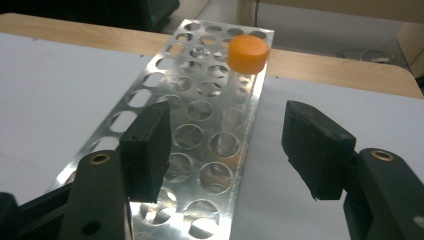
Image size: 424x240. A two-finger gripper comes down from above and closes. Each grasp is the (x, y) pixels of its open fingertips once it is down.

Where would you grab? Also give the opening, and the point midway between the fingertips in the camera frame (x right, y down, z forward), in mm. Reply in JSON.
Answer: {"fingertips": [[207, 87], [280, 94]], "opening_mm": 43, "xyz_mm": [19, -18, 130]}

